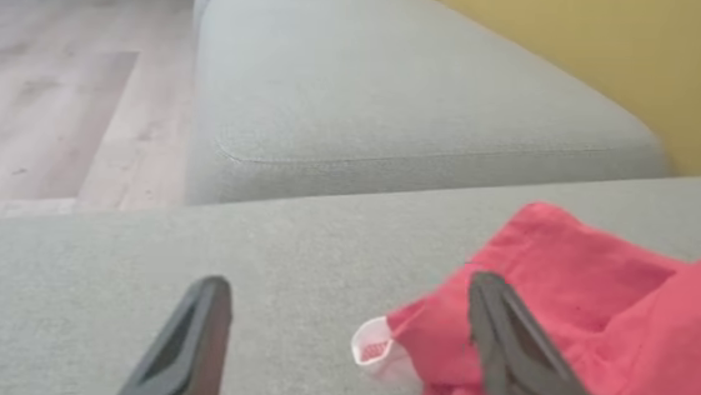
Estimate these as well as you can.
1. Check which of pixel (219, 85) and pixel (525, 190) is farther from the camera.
pixel (219, 85)
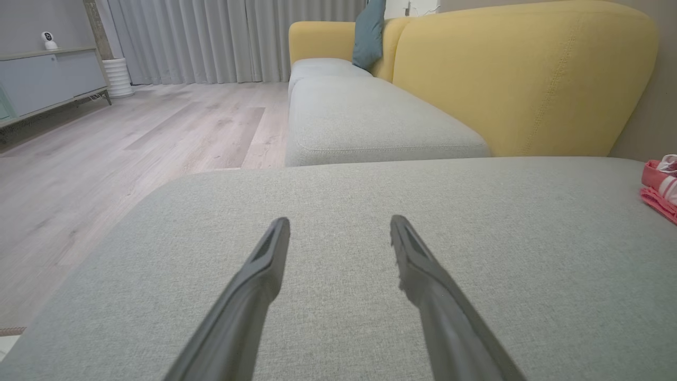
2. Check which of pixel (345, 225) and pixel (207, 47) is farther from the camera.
pixel (207, 47)
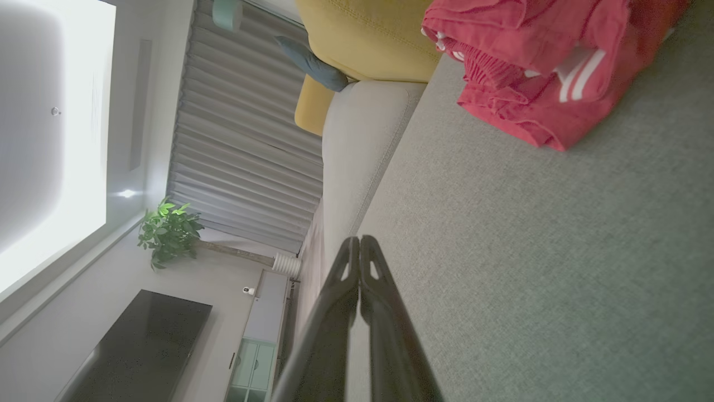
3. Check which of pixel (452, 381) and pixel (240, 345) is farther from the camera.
pixel (240, 345)
